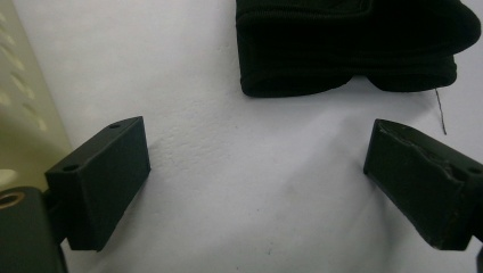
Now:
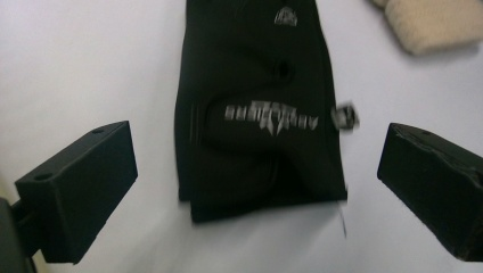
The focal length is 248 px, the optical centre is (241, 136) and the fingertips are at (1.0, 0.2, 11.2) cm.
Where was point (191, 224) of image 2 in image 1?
[244, 96]
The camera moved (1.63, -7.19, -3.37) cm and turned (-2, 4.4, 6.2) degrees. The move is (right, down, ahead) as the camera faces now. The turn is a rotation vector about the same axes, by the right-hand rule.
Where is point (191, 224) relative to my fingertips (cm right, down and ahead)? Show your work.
Match in image 1: (244, 96)
Lens distortion: small
With the camera's turn undone = (244, 96) rotated by (2, -4.4, -6.2) degrees = (220, 88)
Disparity in y = 88 - 224 = -136 px
Pixels from centre = 88 - 136 = -48 px
Depth = (focal length × move down - pixels from centre × move ahead) / disparity = (248 × (-7.19) - (-48) × (-3.37)) / (-136) = (-1783.12 - 161.76) / (-136) = -1944.88 / (-136) = 14.3 cm
Right of the camera = (x - centre x) × depth / focal length = (191 - 241) × 14.3 / 248 = -2.9 cm
Down from the camera = (y - centre y) × depth / focal length = (224 - 136) × 14.3 / 248 = 5.1 cm
From the fingertips = (right, down, depth) - fingertips = (-2.9, 5.1, 14.3) - (1.0, 0.2, 11.2) = (-3.9, 4.9, 3.1) cm
Is that point where the fingertips would close? no
